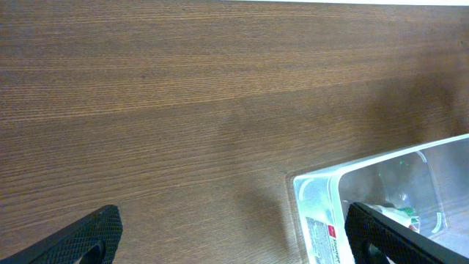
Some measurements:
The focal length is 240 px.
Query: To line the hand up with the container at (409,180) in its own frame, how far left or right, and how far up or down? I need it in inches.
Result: 12.0 inches right; 7.3 inches down
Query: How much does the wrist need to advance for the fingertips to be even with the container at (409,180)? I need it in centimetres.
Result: About 26.4 centimetres
